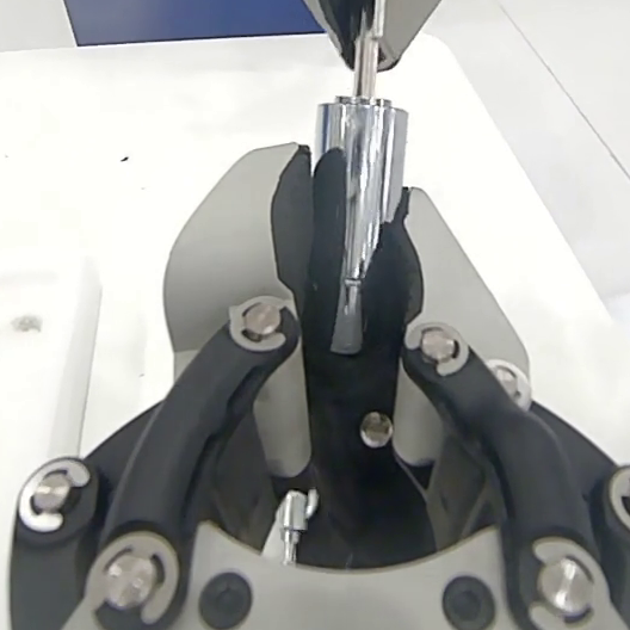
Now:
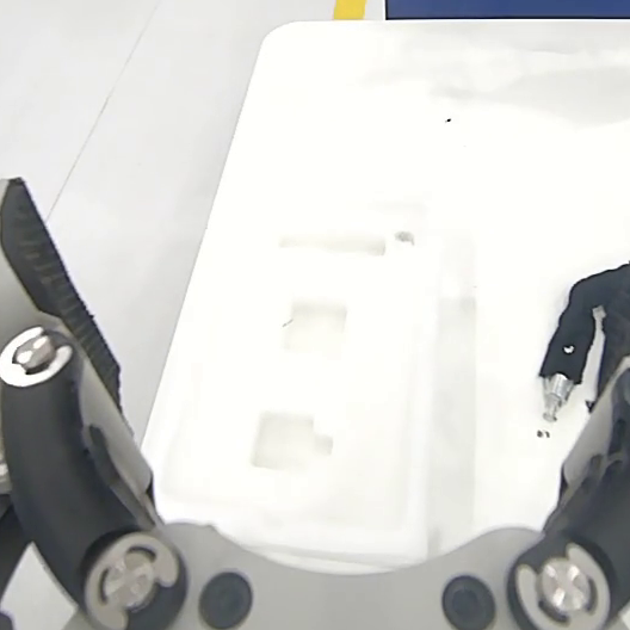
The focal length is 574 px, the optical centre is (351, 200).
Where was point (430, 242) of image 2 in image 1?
[60, 326]
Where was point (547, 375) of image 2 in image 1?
hidden
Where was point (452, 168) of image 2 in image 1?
[125, 218]
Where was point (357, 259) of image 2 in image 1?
out of view
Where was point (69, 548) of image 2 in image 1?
on the gripper
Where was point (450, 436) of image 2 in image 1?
hidden
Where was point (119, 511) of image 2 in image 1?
on the gripper
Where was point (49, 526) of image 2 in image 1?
on the gripper
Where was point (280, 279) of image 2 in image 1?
out of view
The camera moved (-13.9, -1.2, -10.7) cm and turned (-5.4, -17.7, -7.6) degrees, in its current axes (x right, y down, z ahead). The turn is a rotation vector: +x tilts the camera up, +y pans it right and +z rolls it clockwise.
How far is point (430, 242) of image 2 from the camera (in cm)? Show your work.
Match in image 1: (60, 326)
Lens distortion: small
Corrected for the turn = (60, 326) rotated by (5.4, 17.7, 7.6) degrees = (251, 236)
Parallax in x = 251 - 430 = -179 px
Pixels from centre = 251 - 351 = -100 px
Depth = (focal length · move right - pixels from centre · move ahead) / parallax = (574 · (-13.9) - (-100) · (-10.7)) / (-179) = (-7978.6 - 1070) / (-179) = -9048.6 / (-179) = 50.6 cm
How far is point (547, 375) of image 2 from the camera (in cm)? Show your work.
Match in image 1: hidden, so can't triangulate
Estimated depth ≈ 44.6 cm
